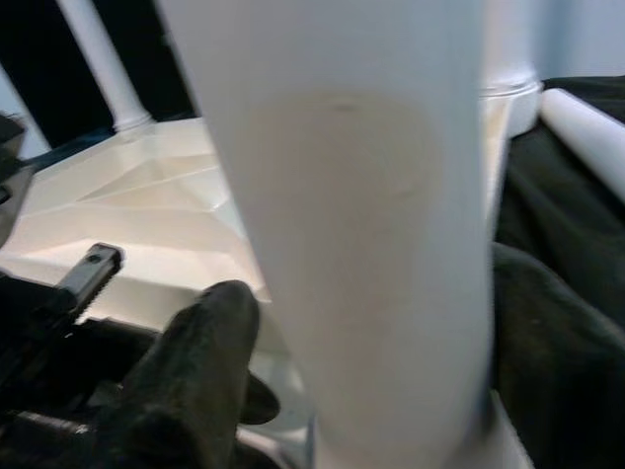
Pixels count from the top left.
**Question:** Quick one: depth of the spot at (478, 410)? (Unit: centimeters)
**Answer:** 7.3 centimeters

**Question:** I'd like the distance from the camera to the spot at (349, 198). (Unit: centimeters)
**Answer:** 5.3 centimeters

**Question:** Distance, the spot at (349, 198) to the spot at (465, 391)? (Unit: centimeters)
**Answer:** 4.2 centimeters

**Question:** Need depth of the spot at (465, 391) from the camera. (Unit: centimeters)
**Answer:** 6.9 centimeters

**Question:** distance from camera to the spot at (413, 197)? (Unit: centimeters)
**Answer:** 5.4 centimeters

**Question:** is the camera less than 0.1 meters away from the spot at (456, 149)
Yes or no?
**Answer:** yes

